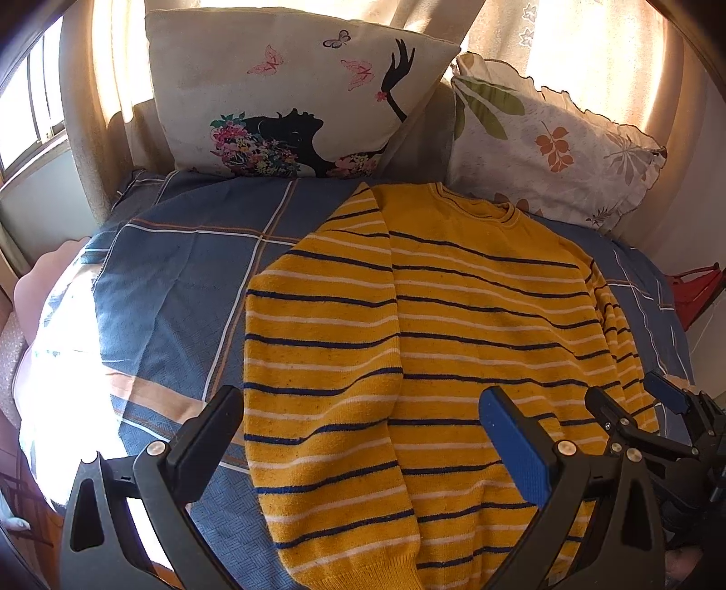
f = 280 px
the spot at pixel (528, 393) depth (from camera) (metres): 0.214
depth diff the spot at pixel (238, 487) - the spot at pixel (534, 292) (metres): -0.134
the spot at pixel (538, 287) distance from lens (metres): 0.293
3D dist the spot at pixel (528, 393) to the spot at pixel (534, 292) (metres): 0.137
